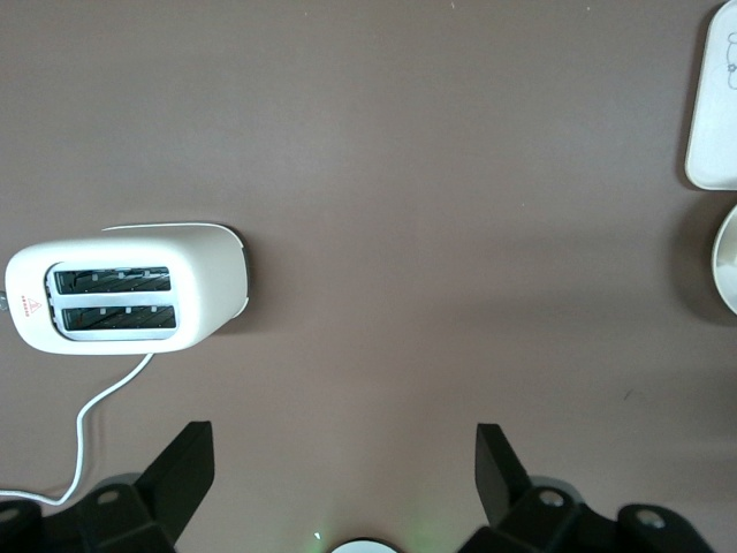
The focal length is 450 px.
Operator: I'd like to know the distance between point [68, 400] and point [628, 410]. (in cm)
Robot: 83.4 centimetres
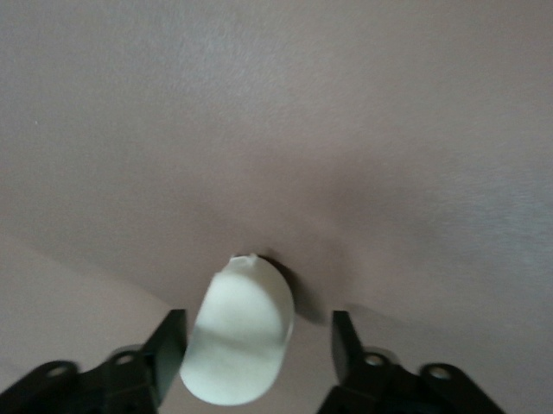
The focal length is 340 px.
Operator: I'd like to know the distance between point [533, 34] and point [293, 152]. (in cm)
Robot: 9.8 centimetres
